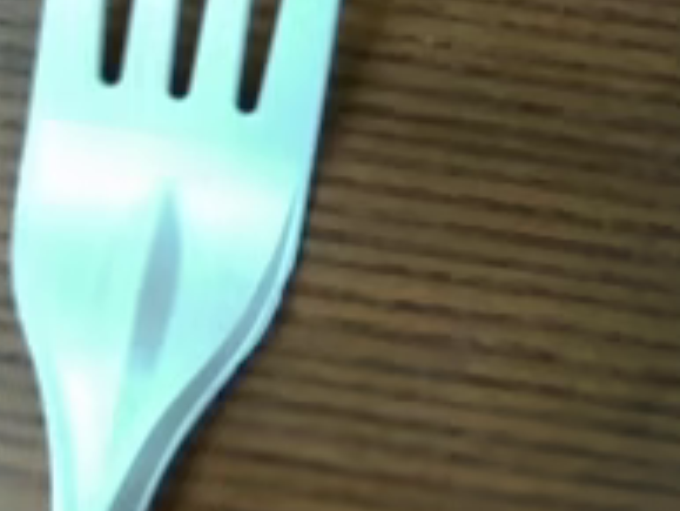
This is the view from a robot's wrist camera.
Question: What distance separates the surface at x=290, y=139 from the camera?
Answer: 10.7 centimeters.

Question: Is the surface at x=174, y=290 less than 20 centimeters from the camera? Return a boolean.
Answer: True

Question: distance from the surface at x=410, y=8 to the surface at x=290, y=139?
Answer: 1.6 centimeters.

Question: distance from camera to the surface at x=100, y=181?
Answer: 10.7 centimeters.

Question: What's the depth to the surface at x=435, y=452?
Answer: 11.5 centimeters.

